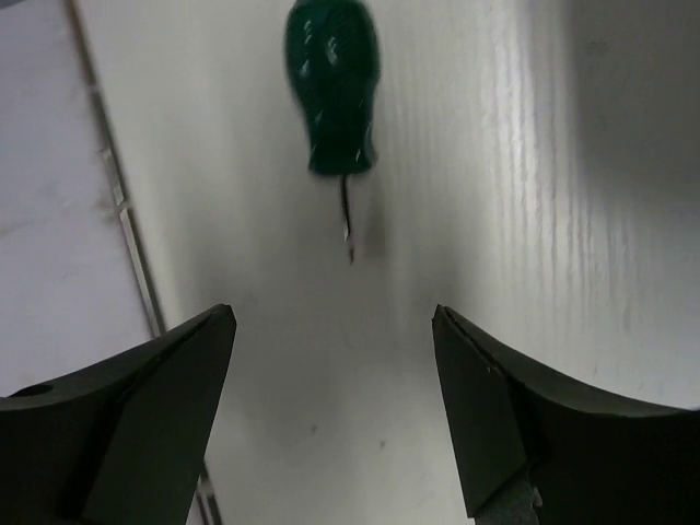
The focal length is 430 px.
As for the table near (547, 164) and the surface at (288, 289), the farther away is the surface at (288, 289).
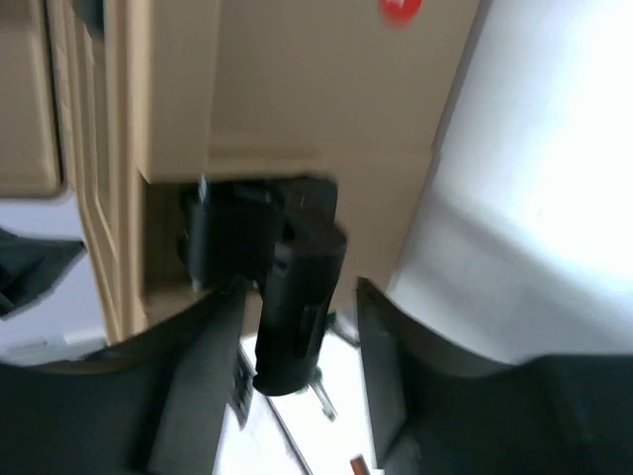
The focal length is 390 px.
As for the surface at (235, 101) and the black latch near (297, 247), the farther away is the surface at (235, 101).
